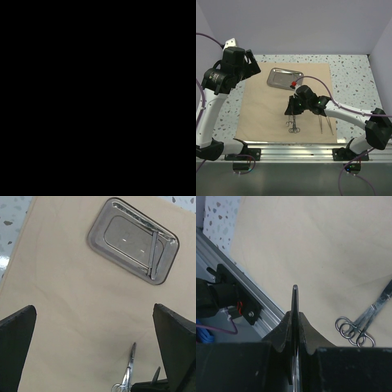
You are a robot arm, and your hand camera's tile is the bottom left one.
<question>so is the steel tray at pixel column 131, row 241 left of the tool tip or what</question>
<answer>no</answer>
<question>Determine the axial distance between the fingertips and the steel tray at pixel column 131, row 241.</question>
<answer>35.6 centimeters</answer>
